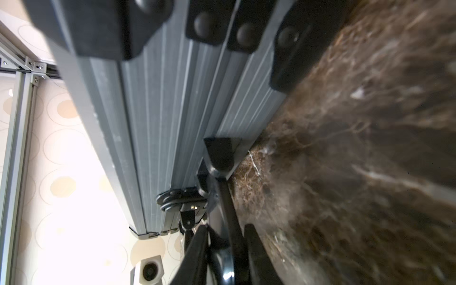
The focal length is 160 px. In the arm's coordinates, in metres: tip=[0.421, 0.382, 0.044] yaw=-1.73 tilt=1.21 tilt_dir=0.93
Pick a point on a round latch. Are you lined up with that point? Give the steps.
Round latch: at (172, 200)
Where the gripper would land if lowered straight down: (271, 222)
Error right in the picture ≈ -0.042 m
Error up in the picture ≈ 0.008 m
Picture right, in the arm's axes = (cos(yaw), sin(yaw)) = (cos(-1.73), sin(-1.73)) = (-0.159, -0.987)
Picture up, in the arm's axes = (-sin(yaw), cos(yaw)) = (0.987, -0.159)
Move = error right × picture right + error up × picture up = -0.042 × (-0.159, -0.987) + 0.008 × (0.987, -0.159) = (0.015, 0.040) m
New position = tip + move = (0.421, 0.382) + (0.015, 0.040) = (0.436, 0.422) m
Length of the move = √(0.015² + 0.040²) = 0.043 m
Lined up (within 0.02 m)? 0.043 ≥ 0.02, so no
